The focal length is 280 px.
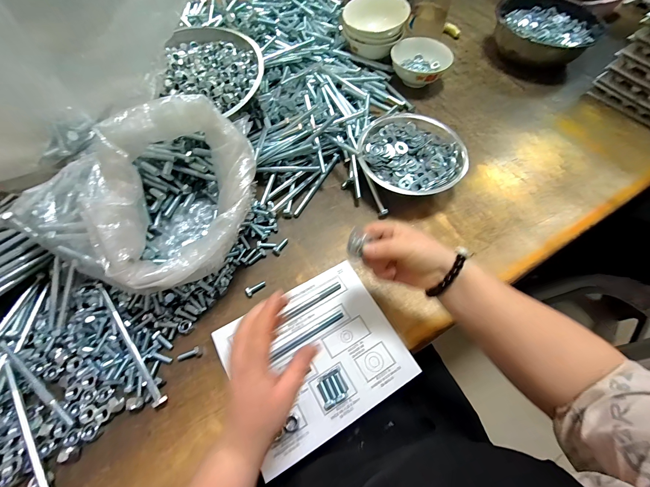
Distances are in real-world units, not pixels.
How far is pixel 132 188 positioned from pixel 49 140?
0.21m

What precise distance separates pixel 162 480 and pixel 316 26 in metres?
0.93

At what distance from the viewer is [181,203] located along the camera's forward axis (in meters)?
0.41

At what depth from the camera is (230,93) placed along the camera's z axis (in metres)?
0.51

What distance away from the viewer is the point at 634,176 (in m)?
0.51

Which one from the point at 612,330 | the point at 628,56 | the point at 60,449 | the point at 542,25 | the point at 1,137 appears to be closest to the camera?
the point at 60,449

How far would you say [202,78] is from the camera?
0.51 metres

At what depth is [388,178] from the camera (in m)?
0.50

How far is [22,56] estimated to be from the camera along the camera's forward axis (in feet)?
1.12

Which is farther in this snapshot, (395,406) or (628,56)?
(628,56)

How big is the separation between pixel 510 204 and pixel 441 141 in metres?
0.17

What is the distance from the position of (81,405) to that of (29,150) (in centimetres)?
34.9

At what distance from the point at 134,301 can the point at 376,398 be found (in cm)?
34.5

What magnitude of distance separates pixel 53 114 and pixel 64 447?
425 millimetres

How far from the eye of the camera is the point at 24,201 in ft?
1.12

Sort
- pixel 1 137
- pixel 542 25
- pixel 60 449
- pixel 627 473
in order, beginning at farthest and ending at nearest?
pixel 542 25
pixel 1 137
pixel 60 449
pixel 627 473

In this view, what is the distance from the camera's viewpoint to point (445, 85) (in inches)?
25.82

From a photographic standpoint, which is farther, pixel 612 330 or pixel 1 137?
pixel 612 330

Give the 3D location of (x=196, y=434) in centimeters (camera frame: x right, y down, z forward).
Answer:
(-15.8, 23.4, 34.2)

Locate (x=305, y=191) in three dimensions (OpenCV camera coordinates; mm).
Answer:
(-36, -96, 517)

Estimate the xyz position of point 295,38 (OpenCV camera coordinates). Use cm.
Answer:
(-7.0, -48.6, 66.0)

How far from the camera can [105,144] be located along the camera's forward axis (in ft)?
0.98
